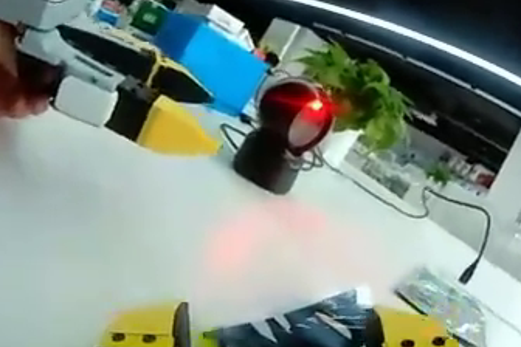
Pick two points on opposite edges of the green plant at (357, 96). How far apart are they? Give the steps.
Actual size ~ 32.7 cm
Opposite edges: (320, 50), (394, 141)
Size in pixels = sqrt((394 - 320)**2 + (141 - 50)**2) = 117 px
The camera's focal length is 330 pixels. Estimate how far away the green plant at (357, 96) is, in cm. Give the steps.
Depth = focal length * actual size / size in pixels = 330 * 32.7 / 117 = 92.2 cm
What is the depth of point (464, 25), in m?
3.248
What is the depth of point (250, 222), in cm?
28.1
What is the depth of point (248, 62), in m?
0.705
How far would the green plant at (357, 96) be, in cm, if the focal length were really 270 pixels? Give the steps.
Depth = focal length * actual size / size in pixels = 270 * 32.7 / 117 = 75.5 cm
